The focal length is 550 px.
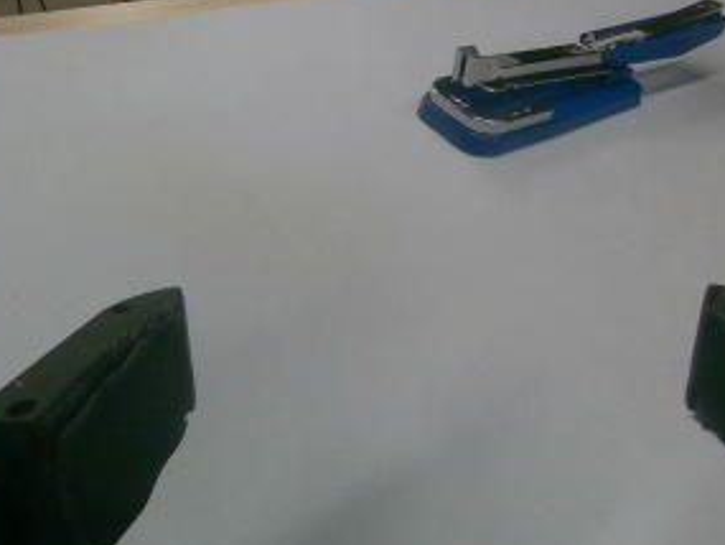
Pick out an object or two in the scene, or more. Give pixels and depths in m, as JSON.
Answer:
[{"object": "stapler", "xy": [553, 77], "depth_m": 0.283}]

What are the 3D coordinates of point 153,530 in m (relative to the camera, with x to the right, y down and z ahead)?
(-0.052, 0.064, 0.138)

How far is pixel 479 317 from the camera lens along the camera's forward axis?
19.5 cm

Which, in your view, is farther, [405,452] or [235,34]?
[235,34]

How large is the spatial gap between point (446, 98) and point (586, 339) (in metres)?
0.144

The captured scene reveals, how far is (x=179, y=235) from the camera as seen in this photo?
21.7 centimetres

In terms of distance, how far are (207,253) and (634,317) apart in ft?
0.527

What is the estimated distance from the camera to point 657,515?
14.7 centimetres

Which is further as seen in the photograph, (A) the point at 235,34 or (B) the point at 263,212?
(A) the point at 235,34

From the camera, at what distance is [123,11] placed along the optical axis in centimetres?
43.3

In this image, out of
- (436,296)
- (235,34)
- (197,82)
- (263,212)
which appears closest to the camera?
(436,296)

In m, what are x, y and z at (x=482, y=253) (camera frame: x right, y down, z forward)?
(0.048, -0.008, 0.219)

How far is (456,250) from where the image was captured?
8.63 inches

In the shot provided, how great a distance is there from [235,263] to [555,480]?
0.131 metres

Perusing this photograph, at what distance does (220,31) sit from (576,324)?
0.291 meters

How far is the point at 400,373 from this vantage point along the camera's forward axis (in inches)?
6.93

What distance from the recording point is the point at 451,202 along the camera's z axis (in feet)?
0.793

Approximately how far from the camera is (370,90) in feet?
1.027
